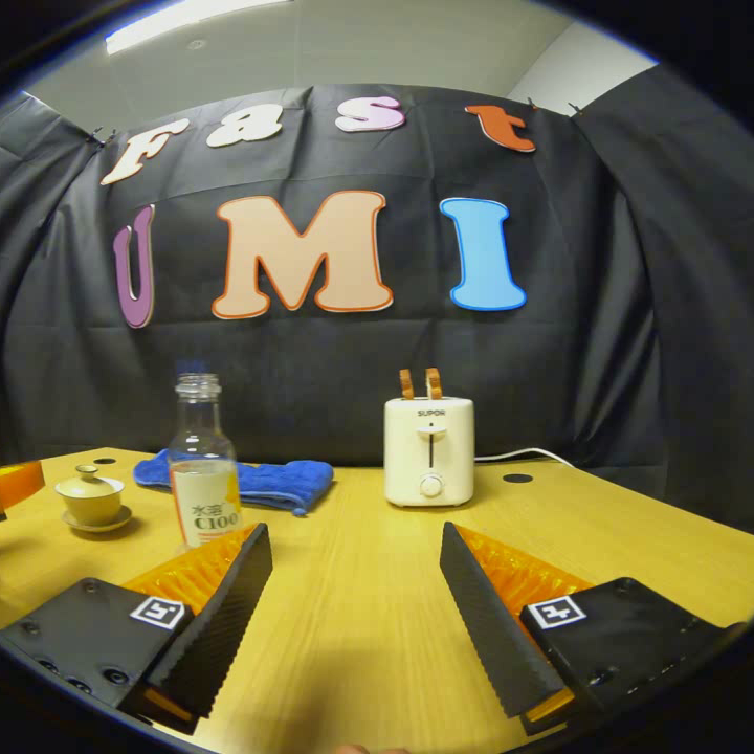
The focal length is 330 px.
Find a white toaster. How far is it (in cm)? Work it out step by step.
Location: (428, 422)
Edge pixels: (384, 451), (473, 451)
Size in pixels = 473 − 384 = 89 px
Physical size ≈ 12.2 cm
Distance from the camera = focal length × physical size / size in pixels = 330 × 12.2 / 89 = 45.2 cm
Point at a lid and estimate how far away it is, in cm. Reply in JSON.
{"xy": [89, 485], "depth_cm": 27.6}
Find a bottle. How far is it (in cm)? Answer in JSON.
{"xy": [200, 453], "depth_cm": 25.2}
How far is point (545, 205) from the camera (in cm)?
62.5
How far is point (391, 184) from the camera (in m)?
0.631
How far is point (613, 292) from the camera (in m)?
0.614
